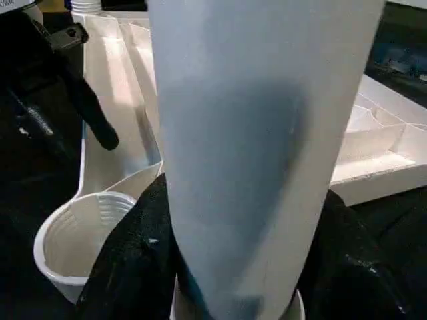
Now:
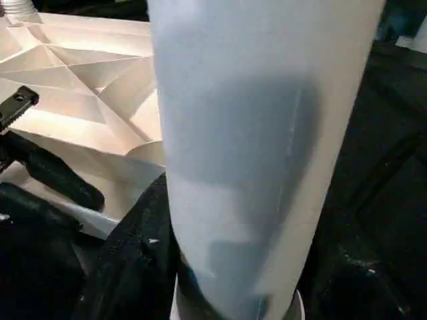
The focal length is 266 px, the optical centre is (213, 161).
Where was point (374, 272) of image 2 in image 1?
on the gripper
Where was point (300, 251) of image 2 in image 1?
on the gripper
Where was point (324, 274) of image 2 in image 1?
on the gripper
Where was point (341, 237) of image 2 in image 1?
on the gripper
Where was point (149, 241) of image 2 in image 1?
on the gripper
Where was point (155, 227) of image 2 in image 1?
on the gripper
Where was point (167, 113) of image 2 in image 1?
on the gripper
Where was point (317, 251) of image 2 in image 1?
on the gripper
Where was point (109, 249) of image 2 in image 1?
on the gripper
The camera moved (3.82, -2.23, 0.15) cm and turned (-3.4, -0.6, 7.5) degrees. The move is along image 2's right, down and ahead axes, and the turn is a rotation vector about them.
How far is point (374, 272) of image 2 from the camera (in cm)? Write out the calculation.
In image 1: it moves with the camera, so can't triangulate
Depth by eye ≈ 5.7 cm
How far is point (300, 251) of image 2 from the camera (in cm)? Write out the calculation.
In image 1: it moves with the camera, so can't triangulate
Depth by eye ≈ 6.9 cm
